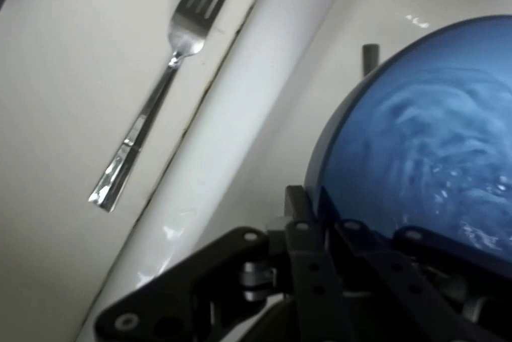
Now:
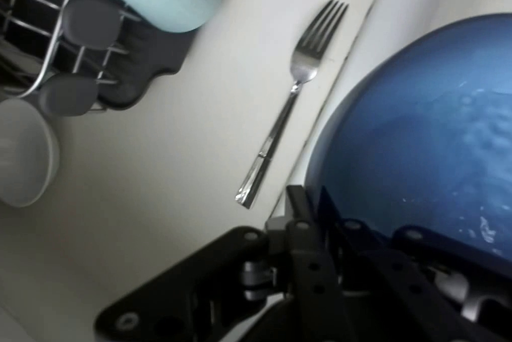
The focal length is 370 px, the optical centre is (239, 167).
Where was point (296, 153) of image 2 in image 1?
[173, 143]
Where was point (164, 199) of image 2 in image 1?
out of view
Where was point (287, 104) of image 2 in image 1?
[163, 81]
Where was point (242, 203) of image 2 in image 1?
[100, 205]
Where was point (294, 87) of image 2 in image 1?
[172, 60]
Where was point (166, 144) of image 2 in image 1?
out of view
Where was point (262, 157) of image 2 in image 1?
[127, 146]
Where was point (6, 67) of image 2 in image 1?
out of view
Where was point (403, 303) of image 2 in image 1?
on the gripper
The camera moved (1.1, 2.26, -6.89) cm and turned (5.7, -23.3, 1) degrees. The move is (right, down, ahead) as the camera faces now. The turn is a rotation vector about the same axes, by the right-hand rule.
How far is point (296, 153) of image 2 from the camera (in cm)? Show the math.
In image 1: (173, 143)
Lens distortion: small
With the camera's turn undone = (173, 143) rotated by (-5.7, 23.3, -1) degrees = (326, 180)
Shift in x = 326 − 296 = 30 px
Pixels from centre = 326 − 239 = 87 px
Depth = (focal length × move right − pixels from centre × move ahead) / shift = (370 × 1.1 − 87 × (-6.89)) / 30 = (407 − (-599.43)) / 30 = 1006.43 / 30 = 33.5 cm
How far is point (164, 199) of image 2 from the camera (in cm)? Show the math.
In image 1: out of view, so can't triangulate
Estimated depth ≈ 40.7 cm
